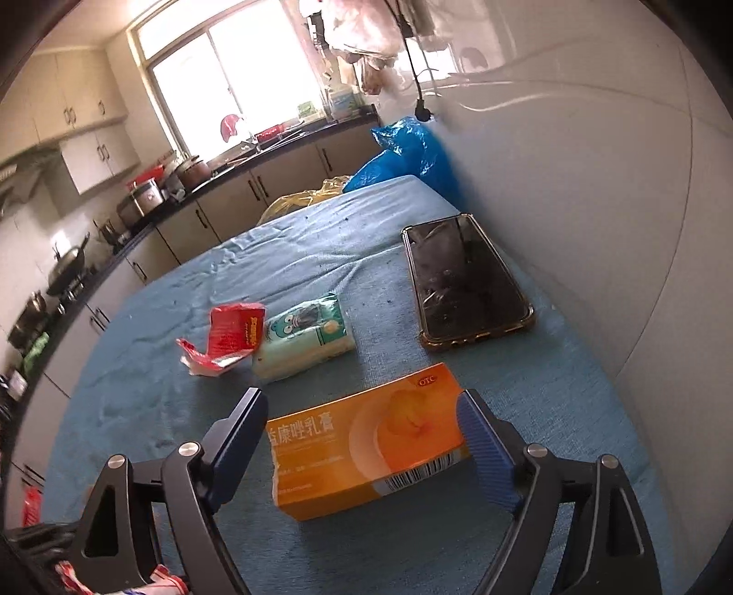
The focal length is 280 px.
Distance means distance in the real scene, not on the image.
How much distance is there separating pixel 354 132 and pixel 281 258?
1.211 m

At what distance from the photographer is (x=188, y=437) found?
0.611ft

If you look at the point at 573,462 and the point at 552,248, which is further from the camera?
the point at 552,248

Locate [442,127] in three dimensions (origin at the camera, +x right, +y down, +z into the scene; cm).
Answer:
(18.3, -42.4, 50.7)

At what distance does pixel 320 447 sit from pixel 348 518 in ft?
0.150

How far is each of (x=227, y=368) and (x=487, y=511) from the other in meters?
0.190

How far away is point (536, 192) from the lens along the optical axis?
1.007ft

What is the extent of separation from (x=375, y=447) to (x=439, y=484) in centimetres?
4.3

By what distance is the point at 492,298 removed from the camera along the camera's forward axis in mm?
189

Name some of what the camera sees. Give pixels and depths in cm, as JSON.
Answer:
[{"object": "orange medicine box", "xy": [367, 440], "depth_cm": 12.2}]

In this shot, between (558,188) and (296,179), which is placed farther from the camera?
(296,179)

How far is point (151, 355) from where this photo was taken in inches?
11.64

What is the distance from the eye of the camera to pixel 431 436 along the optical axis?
11.6cm

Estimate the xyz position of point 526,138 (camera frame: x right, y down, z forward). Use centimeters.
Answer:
(21.9, -23.5, 26.8)

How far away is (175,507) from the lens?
4.4 cm

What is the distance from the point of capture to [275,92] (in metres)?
1.407

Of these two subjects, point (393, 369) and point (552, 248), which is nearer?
point (393, 369)

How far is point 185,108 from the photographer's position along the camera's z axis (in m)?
1.327
